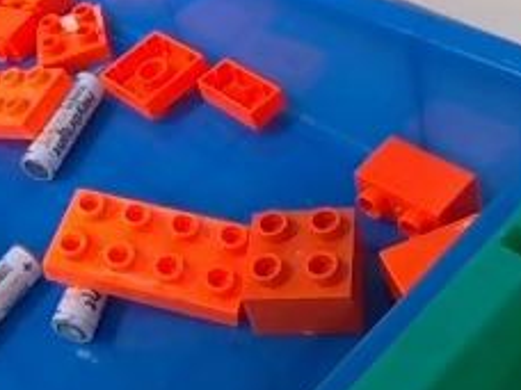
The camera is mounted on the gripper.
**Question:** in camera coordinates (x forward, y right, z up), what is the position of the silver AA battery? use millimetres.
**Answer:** 336, -30, -15

